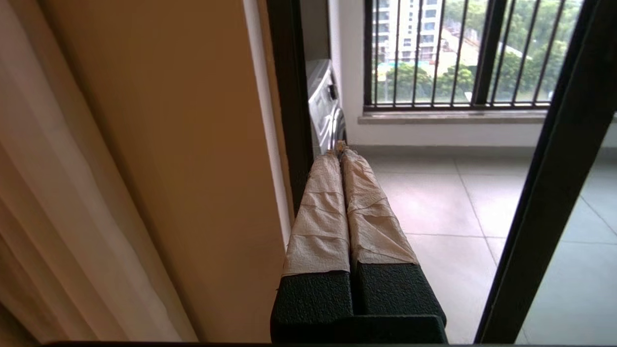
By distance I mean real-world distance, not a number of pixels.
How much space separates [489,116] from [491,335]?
157.7cm

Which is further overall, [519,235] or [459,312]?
[459,312]

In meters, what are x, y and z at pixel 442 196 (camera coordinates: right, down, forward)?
(0.756, 0.131, 1.787)

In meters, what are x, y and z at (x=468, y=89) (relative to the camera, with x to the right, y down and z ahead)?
(1.069, -0.565, 2.117)

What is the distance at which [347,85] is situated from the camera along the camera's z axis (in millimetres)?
2116

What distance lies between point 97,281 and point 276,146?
16.17 inches

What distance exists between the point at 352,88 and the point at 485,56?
854mm

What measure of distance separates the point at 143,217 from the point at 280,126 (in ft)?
1.24

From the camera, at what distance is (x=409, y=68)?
212.1 centimetres

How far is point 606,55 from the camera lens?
46.9 centimetres

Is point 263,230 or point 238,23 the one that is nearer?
point 238,23

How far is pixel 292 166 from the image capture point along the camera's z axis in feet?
2.18

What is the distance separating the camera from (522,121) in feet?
6.57

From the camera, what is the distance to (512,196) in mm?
1723

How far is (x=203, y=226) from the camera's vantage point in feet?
2.26

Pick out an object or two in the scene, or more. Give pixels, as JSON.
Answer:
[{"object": "curtain", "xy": [54, 194]}]

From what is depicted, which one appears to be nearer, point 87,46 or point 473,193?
point 87,46

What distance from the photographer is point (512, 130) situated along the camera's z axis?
6.706 ft
